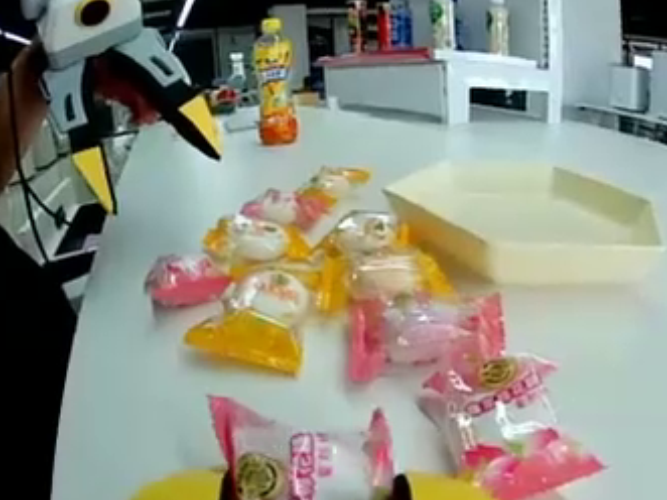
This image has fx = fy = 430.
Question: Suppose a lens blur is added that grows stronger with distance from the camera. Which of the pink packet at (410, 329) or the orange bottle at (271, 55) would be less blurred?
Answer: the pink packet

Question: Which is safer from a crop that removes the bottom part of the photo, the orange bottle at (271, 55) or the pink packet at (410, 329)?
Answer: the orange bottle

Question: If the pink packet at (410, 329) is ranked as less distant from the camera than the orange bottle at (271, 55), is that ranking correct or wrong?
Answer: correct

